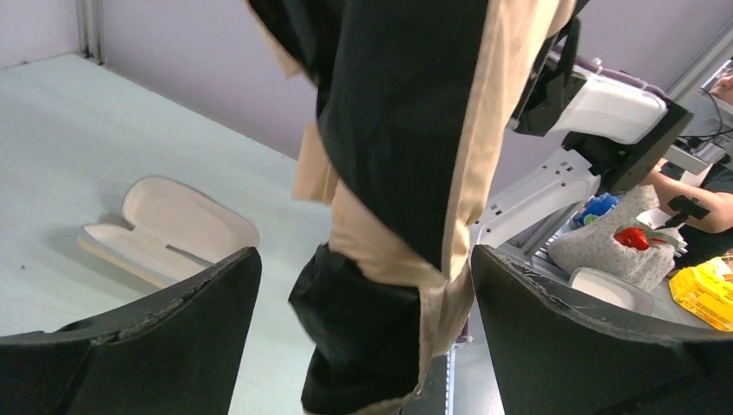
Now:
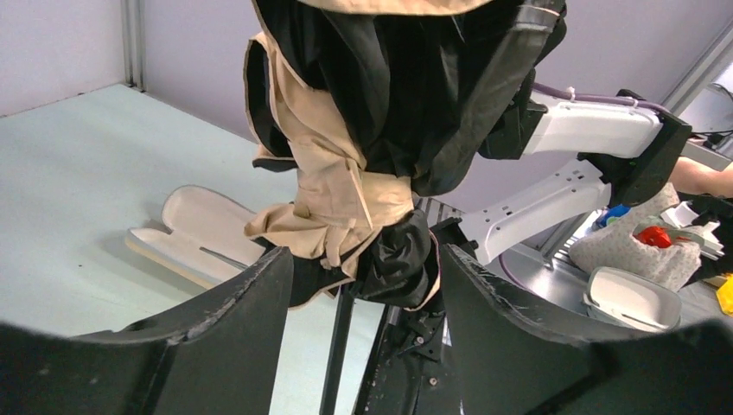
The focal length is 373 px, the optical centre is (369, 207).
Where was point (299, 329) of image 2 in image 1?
[276, 338]
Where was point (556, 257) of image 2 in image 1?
[536, 255]
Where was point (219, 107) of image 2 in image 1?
[188, 86]
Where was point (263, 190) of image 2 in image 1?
[237, 182]
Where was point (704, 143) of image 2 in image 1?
[684, 147]
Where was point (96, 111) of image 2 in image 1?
[44, 85]
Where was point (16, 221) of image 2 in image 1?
out of view
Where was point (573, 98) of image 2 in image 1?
moved
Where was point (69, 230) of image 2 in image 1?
[10, 225]
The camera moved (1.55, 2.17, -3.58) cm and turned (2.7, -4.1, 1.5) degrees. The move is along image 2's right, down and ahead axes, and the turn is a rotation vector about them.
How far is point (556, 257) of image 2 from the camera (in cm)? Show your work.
In image 1: (536, 255)
Lens distortion: small
Without the rotation = (536, 255) rotated by (-2.7, 4.1, -1.5) degrees = (572, 270)
Disparity in x = 572 - 556 = 16 px
Pixels from centre = 572 - 369 = 203 px
Depth = (focal length * move right - pixels from centre * move ahead) / disparity = (373 * 1.55 - 203 * (-3.58)) / 16 = (578.15 - (-726.74)) / 16 = 1304.89 / 16 = 81.6 cm
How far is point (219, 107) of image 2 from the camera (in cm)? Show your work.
In image 1: (188, 86)
Lens distortion: small
Without the rotation = (188, 86) rotated by (-2.7, 4.1, -1.5) degrees = (219, 113)
Disparity in y = 113 - 107 = 6 px, too small to triangulate
Estimated depth ≈ 82.6 cm
